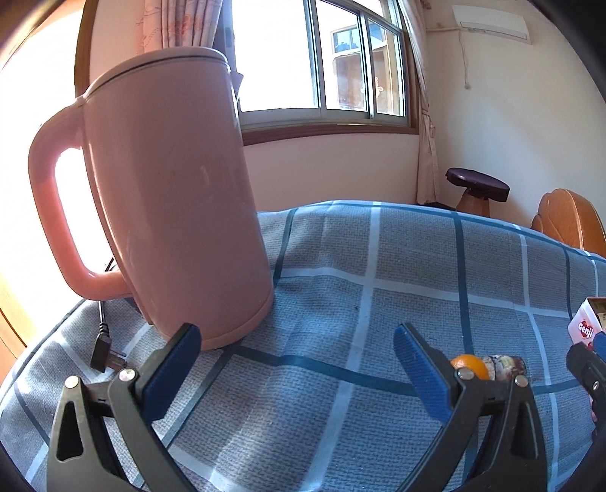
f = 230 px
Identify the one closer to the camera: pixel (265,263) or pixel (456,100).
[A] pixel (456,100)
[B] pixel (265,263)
[B] pixel (265,263)
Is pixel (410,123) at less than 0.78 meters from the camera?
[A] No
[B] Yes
[A] No
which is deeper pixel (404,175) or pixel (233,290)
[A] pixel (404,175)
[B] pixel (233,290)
[A] pixel (404,175)
